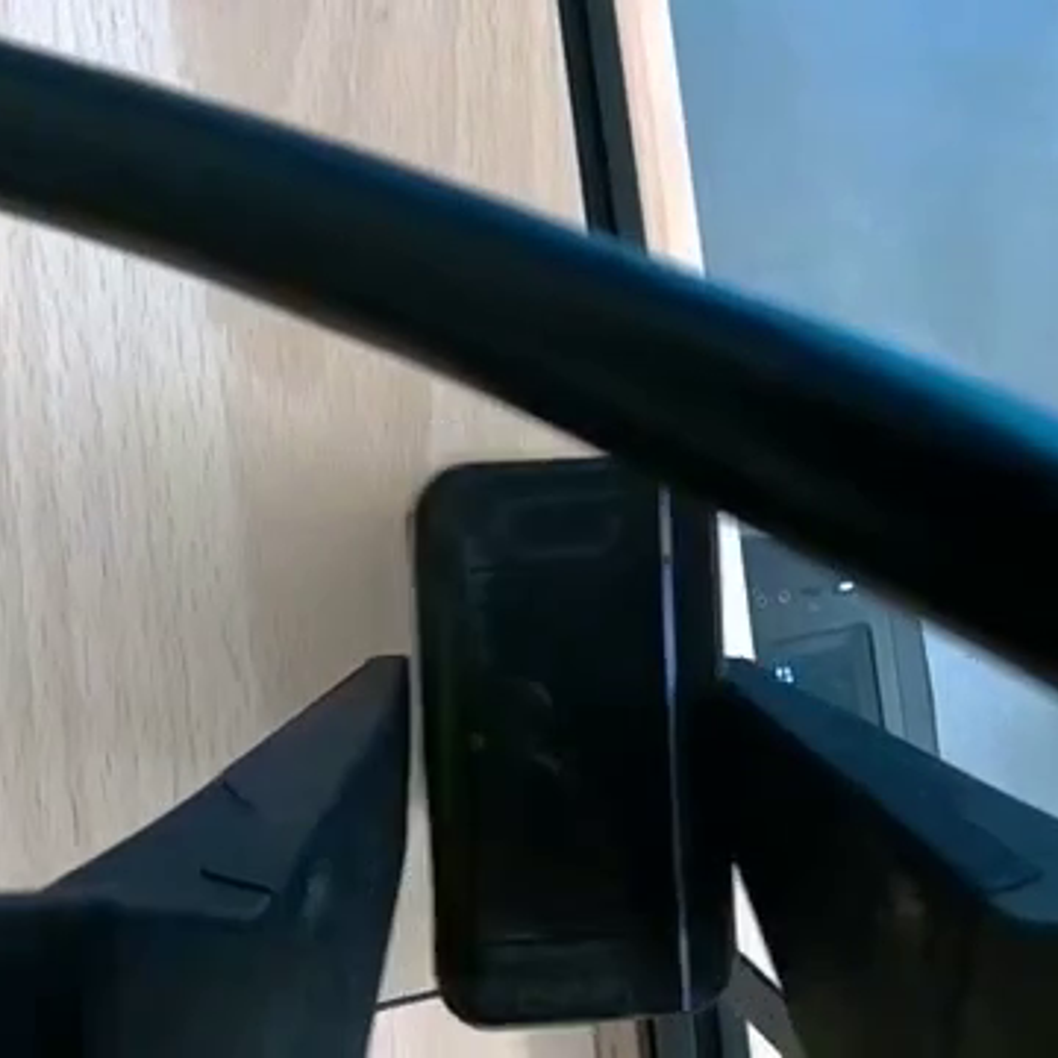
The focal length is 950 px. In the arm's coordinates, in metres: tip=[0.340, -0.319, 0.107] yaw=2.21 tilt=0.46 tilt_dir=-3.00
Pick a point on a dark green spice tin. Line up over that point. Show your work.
Dark green spice tin: at (545, 733)
Spot straight below the gripper: (570, 695)
Error right in the image: about -0.008 m
Error up in the image: about -0.002 m
Image right, in the arm's axes = (cos(yaw), sin(yaw)) = (cos(2.21), sin(2.21)) = (-0.597, 0.803)
Image up, in the arm's axes = (-sin(yaw), cos(yaw)) = (-0.803, -0.597)
Move = error right * image right + error up * image up = -0.008 * (-0.597, 0.803) + (-0.002) * (-0.803, -0.597) = (0.006, -0.005) m
Goal = tip + move = (0.340, -0.319) + (0.006, -0.005) = (0.346, -0.324) m
Distance to move = sqrt(0.006^2 + (-0.005)^2) = 0.008 m
Lined up already (within 0.02 m)? 0.008 < 0.02, so yes
